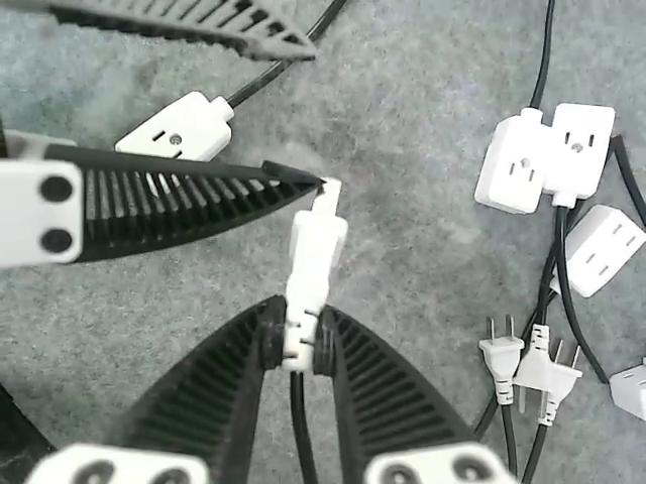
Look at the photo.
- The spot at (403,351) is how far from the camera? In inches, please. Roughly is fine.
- The spot at (403,351) lies at roughly 10 in from the camera.
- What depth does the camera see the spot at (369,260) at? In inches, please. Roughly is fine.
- Relative to the camera, the spot at (369,260) sits at a depth of 10 in.
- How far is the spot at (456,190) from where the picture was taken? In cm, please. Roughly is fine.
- The distance between the lens and the spot at (456,190) is 26 cm.
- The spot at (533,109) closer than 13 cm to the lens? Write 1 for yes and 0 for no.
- 0
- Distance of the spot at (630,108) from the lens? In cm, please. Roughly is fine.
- The estimated depth of the spot at (630,108) from the camera is 27 cm.
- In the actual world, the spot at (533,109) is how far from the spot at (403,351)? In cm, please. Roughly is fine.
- The distance separating the spot at (533,109) and the spot at (403,351) is roughly 15 cm.
